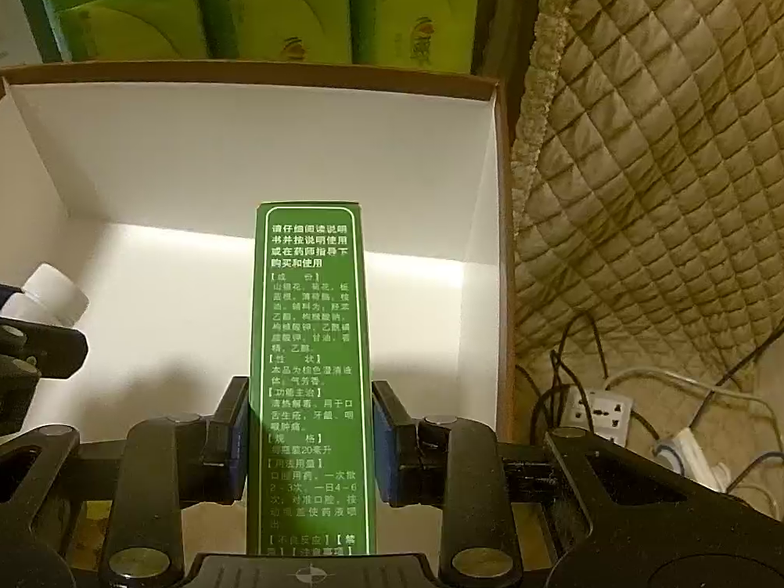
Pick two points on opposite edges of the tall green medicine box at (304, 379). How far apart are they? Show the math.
Real size ~ 2.7 cm
Endpoints: (249, 379), (371, 379)
Size in the image = 371 - 249 = 122 px
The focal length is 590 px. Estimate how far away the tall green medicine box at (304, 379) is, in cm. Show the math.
Depth = focal length * real size / size in the image = 590 * 2.7 / 122 = 13.1 cm
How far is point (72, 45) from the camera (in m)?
0.28
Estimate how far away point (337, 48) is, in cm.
31.9
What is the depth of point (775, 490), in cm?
44.9
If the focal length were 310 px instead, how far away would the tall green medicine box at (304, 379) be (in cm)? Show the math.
Depth = focal length * real size / size in the image = 310 * 2.7 / 122 = 6.9 cm
